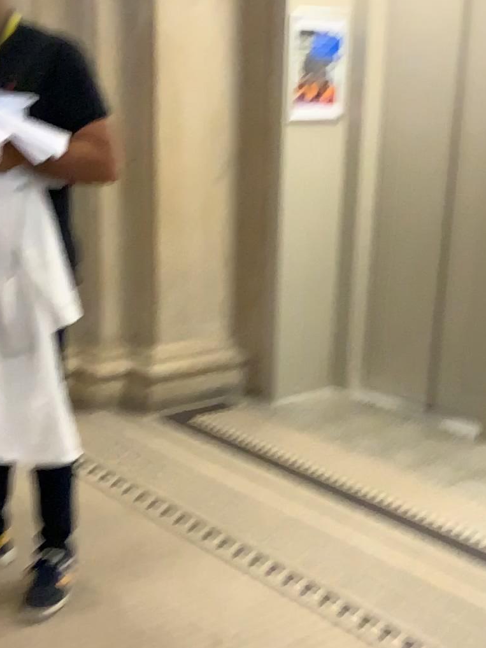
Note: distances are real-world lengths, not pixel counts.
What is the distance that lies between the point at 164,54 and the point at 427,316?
5.37 ft

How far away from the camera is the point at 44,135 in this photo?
2617 millimetres

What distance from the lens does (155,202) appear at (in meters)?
4.51

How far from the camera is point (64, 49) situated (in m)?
2.69

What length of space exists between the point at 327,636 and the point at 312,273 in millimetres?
2285

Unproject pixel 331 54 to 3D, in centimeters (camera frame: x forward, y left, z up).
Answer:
(455, -39, 118)

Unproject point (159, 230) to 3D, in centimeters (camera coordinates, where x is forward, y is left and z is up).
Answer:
(455, 37, 41)

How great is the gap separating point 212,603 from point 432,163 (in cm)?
239

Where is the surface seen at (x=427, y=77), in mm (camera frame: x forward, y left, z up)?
(4500, -806, 1072)

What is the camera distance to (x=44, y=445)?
2.74 metres

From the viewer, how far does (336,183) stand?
473 centimetres

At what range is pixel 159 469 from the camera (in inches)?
158

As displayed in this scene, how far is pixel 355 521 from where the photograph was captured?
3.56 m

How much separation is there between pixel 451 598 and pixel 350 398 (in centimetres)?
196

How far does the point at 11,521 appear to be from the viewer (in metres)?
3.43

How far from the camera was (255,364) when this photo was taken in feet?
16.1
